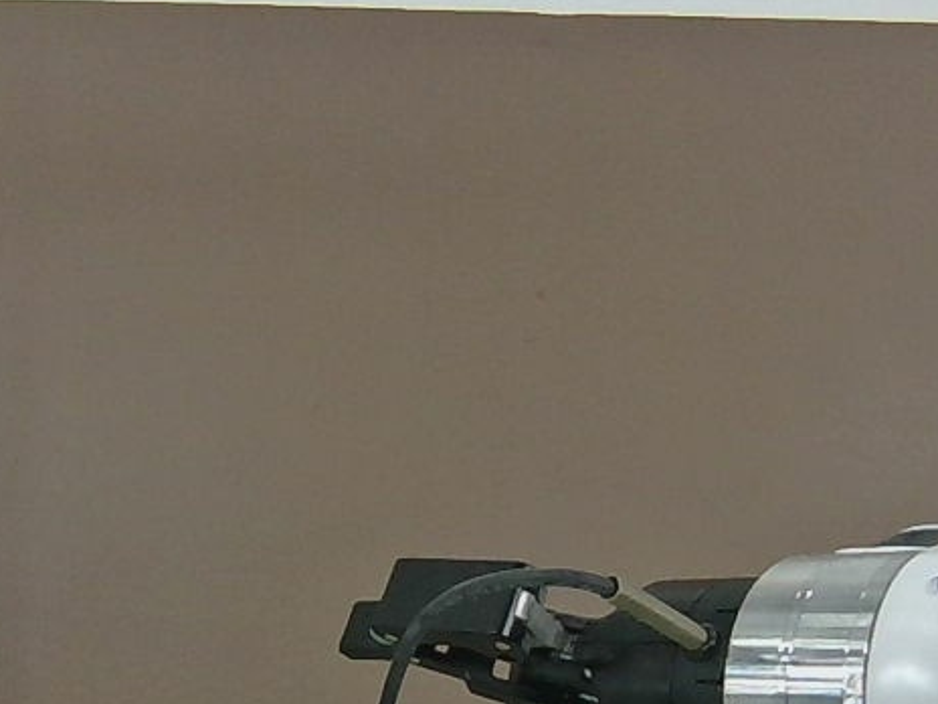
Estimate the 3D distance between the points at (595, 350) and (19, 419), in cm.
37.4
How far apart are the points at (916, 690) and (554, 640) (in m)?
0.132
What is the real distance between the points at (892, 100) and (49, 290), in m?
0.572
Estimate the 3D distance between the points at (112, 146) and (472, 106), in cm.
24.1
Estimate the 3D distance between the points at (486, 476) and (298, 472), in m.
0.121
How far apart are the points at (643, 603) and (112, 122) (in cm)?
64.2
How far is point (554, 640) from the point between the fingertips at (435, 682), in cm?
10.7
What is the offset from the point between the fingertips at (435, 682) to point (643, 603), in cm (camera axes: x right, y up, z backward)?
7.6, 3.5, 9.9
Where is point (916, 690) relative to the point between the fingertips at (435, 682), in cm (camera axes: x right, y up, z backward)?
14.3, 1.5, 18.4
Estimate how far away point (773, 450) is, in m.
0.895
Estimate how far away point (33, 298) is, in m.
0.898
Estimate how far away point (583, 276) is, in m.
0.914
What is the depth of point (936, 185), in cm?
92.4
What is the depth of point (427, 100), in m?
0.929
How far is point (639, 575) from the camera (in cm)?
88.2
